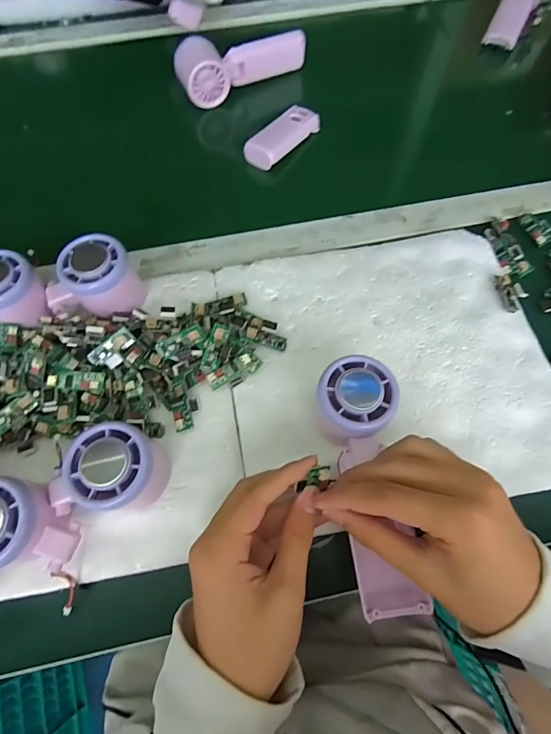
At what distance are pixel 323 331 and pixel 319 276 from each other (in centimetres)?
6.0

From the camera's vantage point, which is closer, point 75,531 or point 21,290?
point 75,531

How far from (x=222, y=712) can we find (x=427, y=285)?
35.3cm

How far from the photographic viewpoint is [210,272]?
0.38 meters

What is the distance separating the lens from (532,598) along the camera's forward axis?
203 mm

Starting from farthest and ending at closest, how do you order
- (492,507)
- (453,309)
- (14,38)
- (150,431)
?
1. (14,38)
2. (453,309)
3. (150,431)
4. (492,507)

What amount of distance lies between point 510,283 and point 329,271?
0.541 feet

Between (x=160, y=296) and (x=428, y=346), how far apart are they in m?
0.25

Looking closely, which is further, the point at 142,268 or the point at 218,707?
the point at 142,268

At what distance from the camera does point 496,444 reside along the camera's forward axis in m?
0.31

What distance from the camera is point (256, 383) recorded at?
332 millimetres

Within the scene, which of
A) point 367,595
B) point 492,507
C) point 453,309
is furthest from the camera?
point 453,309

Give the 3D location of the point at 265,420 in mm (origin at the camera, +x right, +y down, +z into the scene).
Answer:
(-8, 44, 323)

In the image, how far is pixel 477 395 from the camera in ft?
1.06

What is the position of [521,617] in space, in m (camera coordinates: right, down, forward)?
(0.128, 0.130, 0.203)

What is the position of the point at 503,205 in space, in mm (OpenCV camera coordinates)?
(243, -173, 416)

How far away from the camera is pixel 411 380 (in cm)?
32.8

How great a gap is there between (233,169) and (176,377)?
0.936 ft

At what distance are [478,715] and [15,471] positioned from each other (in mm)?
472

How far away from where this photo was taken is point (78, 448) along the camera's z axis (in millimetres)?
255

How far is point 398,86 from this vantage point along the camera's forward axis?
651 mm

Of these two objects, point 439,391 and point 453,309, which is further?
point 453,309

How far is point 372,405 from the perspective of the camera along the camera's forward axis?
10.48 inches
